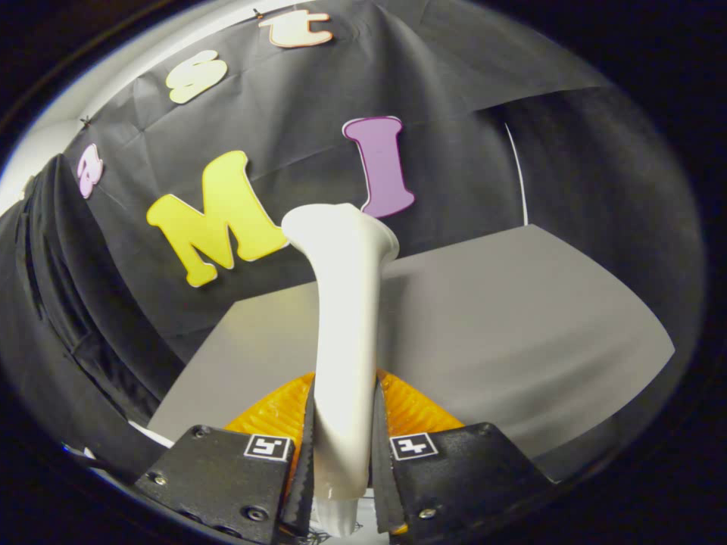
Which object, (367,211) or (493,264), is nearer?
(493,264)

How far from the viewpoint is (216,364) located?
21.2 cm

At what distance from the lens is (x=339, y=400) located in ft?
0.330

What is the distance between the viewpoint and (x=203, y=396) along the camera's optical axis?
6.37 inches

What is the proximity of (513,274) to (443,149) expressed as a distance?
1.308 feet

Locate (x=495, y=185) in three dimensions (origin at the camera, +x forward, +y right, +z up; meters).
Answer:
(0.467, 0.308, 0.230)

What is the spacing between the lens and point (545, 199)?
0.371m

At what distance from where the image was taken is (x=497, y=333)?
0.148 m

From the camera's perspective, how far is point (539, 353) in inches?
4.62

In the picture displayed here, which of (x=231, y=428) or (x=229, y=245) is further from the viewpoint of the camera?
(x=229, y=245)

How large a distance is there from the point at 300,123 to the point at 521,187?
522 mm

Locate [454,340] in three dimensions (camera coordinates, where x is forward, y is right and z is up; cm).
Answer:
(15.8, 6.5, -5.4)

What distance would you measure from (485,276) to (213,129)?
2.156 feet

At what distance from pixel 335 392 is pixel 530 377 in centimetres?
11.4

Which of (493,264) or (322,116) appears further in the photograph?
(322,116)

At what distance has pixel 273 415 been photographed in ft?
0.269

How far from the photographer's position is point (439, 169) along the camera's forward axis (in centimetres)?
48.0

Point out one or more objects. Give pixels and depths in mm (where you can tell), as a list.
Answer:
- dark garment (59, 302)
- black cloth wall (461, 166): 462 mm
- white garment steamer (344, 326): 123 mm
- thin white cord (519, 173)
